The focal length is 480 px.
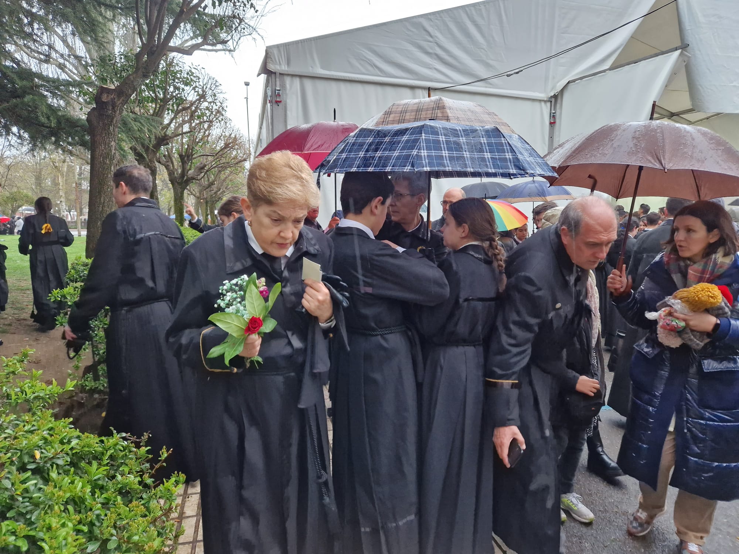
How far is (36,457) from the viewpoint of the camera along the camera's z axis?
1.38 m

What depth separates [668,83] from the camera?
34.0ft

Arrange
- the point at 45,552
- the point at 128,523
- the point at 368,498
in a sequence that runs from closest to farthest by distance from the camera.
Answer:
the point at 45,552
the point at 128,523
the point at 368,498

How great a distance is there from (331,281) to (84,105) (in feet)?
27.7

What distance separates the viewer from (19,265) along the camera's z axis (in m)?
17.5

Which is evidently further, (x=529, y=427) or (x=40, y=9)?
(x=40, y=9)

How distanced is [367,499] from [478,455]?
23.5 inches

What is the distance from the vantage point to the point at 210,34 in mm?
8180

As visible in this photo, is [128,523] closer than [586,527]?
Yes

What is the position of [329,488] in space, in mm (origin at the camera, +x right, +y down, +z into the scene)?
(-170, 889, 1994)

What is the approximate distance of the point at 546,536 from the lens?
234 cm

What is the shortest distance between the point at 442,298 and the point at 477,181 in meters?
9.22

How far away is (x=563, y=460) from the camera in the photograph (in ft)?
10.4

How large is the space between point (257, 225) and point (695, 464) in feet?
8.40

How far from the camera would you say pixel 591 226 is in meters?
2.26

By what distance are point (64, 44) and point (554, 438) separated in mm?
8806

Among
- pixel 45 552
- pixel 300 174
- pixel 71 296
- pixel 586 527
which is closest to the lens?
pixel 45 552

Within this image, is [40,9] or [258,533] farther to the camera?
[40,9]

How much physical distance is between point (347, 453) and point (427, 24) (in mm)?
8582

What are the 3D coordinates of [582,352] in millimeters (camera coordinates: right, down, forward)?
(1154, 410, 2578)

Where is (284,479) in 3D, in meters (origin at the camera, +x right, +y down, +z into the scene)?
(-0.35, 0.83, 1.95)

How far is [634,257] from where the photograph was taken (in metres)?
5.19

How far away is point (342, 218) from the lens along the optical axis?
2354mm
